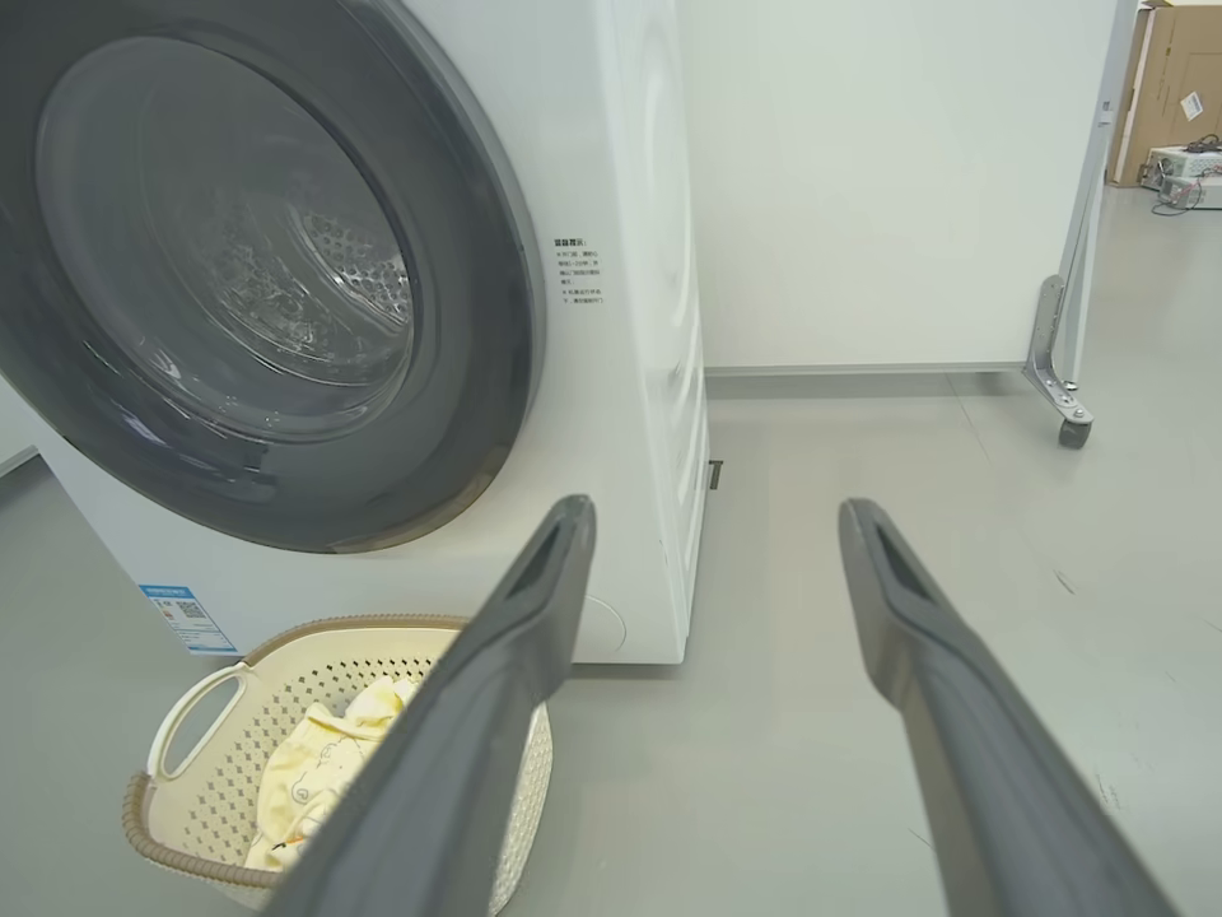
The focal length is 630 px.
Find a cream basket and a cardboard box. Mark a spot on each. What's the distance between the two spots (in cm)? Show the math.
Cream basket: pixel (191, 804), depth ≈ 45.8 cm
Cardboard box: pixel (1193, 40), depth ≈ 237.8 cm
Difference across the image ≈ 302.2 cm
Depth difference = 237.8 - 45.8 = 192.0 cm
Distance = sqrt(difference across the image^2 + depth difference^2) = sqrt(302.2^2 + 192.0^2) = 358.0 cm
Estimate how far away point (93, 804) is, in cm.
56.8
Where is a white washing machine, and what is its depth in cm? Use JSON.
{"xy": [225, 157], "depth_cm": 42.3}
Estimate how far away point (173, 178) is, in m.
0.434
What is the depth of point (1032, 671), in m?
0.636
